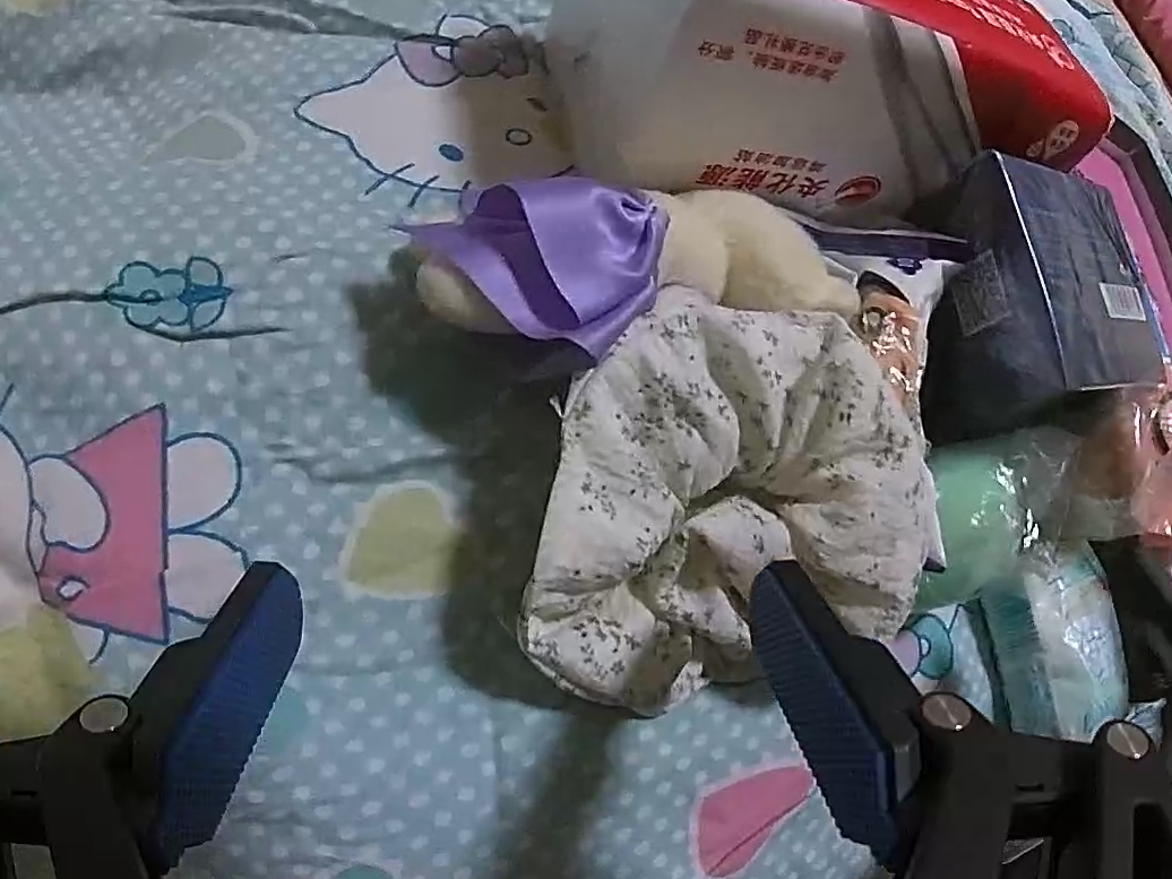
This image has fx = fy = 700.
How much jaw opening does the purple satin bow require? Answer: 1.4in
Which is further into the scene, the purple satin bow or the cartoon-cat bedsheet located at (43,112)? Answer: The cartoon-cat bedsheet
